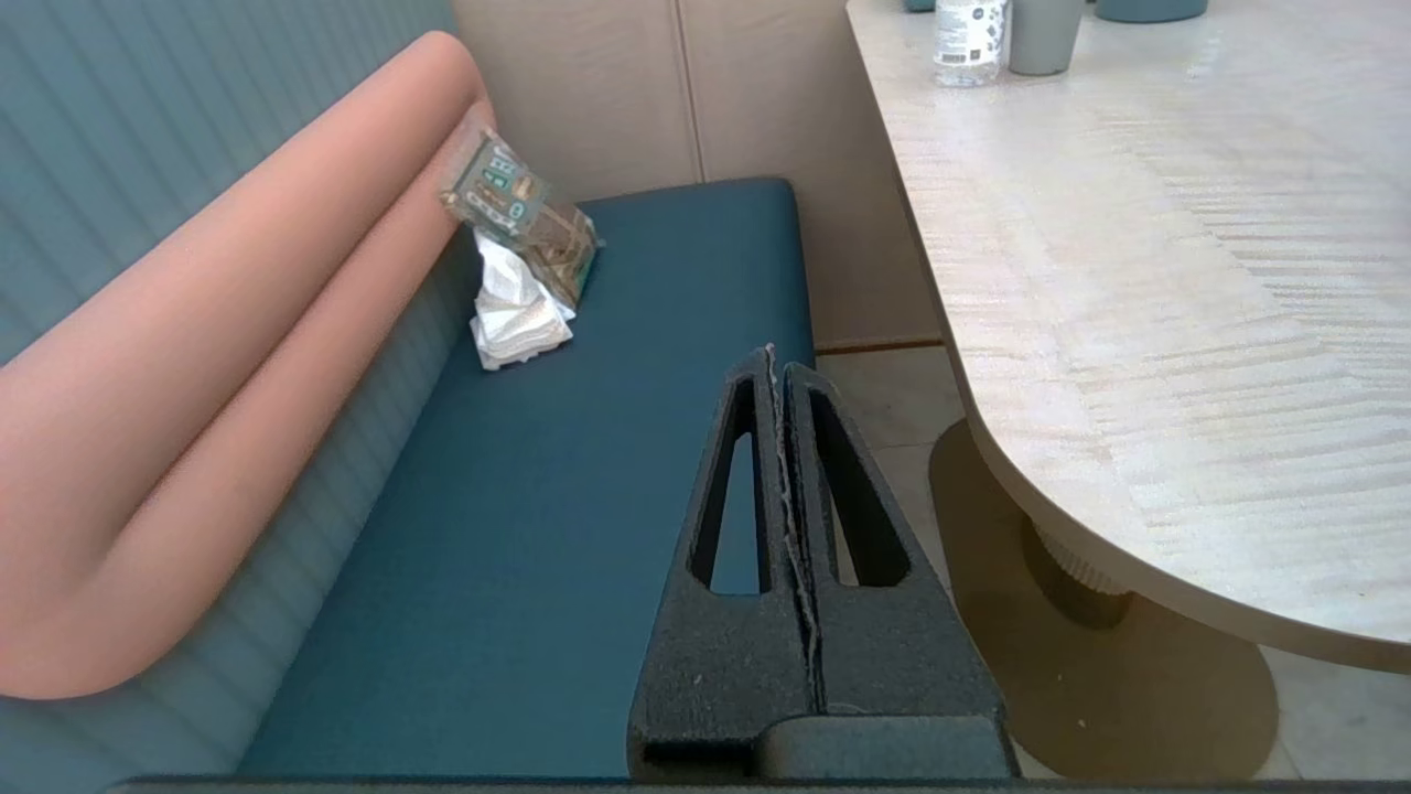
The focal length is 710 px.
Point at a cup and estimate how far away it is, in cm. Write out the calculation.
Pixel: (1051, 53)
Edge pixels: (1011, 36), (1075, 38)
Apparent span = √((1075 − 1011)² + (38 − 36)²) = 64 px
Real span ≈ 6.3 cm
Depth = focal length × real span ÷ apparent span = 710 × 6.3 ÷ 64 = 69.9 cm
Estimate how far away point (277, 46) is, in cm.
75.5
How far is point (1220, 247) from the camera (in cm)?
46.4
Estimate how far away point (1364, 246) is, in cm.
44.6
